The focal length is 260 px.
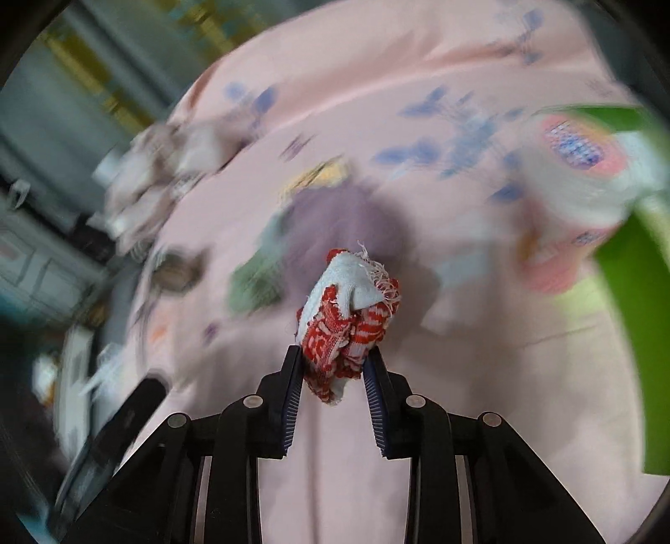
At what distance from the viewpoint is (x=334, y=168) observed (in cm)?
24.4

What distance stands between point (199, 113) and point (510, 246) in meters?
0.608

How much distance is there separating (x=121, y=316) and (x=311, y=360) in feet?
6.367

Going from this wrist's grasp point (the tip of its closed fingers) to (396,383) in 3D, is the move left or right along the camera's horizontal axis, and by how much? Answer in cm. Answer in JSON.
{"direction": "right", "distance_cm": 2.2}

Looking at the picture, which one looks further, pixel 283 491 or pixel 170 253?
pixel 170 253

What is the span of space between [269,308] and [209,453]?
0.176m

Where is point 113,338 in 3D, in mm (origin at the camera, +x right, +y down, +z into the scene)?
(-1539, 368, 1301)

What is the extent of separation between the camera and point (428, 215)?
20.4 centimetres

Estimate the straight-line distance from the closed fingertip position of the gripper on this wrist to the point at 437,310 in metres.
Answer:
0.084

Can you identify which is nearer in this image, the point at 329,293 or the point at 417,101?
the point at 329,293

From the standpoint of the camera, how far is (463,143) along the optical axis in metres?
0.220

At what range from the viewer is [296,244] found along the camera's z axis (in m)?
0.201

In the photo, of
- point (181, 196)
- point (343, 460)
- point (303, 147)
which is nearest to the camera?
point (343, 460)

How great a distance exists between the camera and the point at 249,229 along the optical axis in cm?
30.5

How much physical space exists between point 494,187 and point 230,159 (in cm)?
46.4

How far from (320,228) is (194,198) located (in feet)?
1.245

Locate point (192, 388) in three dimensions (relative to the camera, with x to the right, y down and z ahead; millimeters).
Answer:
(-153, 112, 237)

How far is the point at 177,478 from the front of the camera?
0.042m

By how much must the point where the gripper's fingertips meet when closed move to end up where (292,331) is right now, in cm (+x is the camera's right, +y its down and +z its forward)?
(-3.5, 0.1, 8.4)

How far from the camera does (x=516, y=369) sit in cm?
12.6

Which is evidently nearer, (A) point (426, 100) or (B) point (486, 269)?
(B) point (486, 269)

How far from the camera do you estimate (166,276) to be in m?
0.285

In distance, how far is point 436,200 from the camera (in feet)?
0.677

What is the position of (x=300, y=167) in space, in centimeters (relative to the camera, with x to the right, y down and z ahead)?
(-4.3, -15.8, 31.8)

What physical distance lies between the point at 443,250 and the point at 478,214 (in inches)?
1.85

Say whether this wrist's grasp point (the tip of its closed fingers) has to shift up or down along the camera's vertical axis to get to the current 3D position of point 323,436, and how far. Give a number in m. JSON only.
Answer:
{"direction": "down", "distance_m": 0.071}

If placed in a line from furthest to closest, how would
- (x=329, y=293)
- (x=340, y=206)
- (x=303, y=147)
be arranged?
(x=303, y=147)
(x=340, y=206)
(x=329, y=293)
